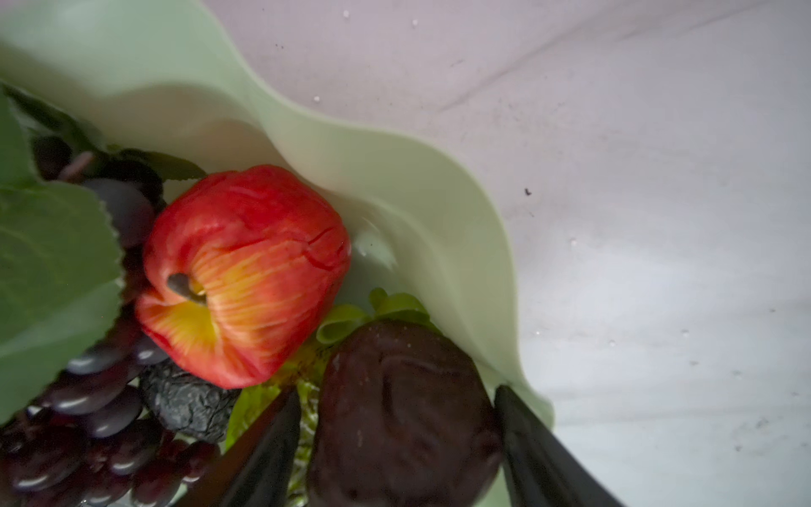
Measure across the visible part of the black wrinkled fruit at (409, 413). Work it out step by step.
Physical span ≈ 5.4 cm
Opposite edges: (319, 413), (495, 413)
Span in pixels = 495 - 319 = 176 px
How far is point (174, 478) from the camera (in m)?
0.129
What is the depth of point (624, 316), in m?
0.130
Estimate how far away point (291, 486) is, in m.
0.101
